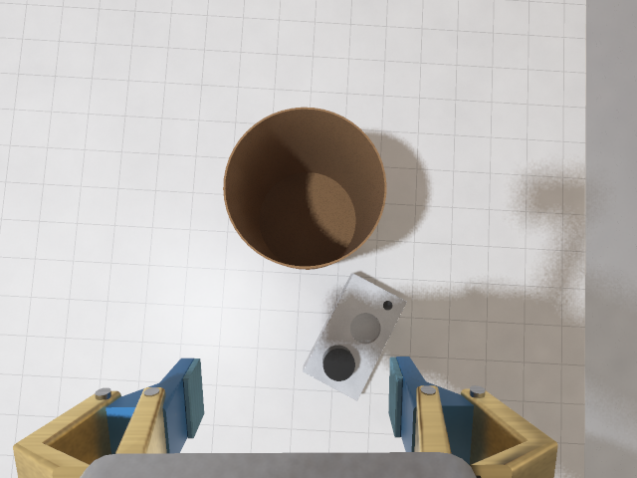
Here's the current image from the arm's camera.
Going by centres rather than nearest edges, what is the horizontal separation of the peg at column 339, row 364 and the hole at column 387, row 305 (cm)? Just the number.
6
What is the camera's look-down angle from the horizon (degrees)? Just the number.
85
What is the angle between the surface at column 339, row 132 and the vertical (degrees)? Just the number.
0
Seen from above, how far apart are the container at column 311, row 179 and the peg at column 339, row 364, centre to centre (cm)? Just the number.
13
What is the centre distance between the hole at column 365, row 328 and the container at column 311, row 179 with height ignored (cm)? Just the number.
11
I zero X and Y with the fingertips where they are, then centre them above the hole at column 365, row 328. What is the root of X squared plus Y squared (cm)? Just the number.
5
